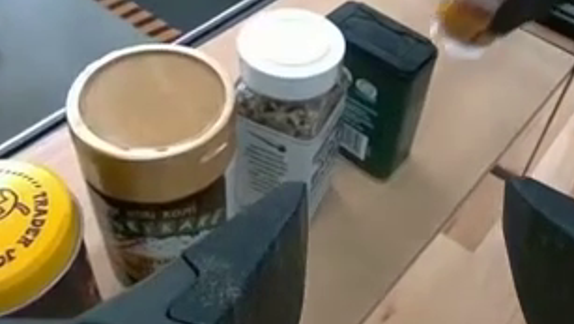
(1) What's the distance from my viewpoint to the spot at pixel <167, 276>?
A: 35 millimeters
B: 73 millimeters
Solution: B: 73 millimeters
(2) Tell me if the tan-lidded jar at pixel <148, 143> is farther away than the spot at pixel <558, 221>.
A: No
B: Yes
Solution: B: Yes
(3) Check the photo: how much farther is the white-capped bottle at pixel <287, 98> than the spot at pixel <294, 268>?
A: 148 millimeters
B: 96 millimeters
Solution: A: 148 millimeters
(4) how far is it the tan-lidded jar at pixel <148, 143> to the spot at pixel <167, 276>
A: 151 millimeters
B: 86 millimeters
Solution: A: 151 millimeters
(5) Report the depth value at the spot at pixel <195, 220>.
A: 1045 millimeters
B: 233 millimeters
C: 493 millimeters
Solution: B: 233 millimeters
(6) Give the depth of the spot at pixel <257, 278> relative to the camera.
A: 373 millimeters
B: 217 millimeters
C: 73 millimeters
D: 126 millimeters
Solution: C: 73 millimeters
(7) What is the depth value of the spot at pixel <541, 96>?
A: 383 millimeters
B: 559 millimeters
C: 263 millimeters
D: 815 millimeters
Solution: A: 383 millimeters
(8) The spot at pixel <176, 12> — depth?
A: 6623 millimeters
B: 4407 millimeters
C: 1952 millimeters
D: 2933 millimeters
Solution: C: 1952 millimeters
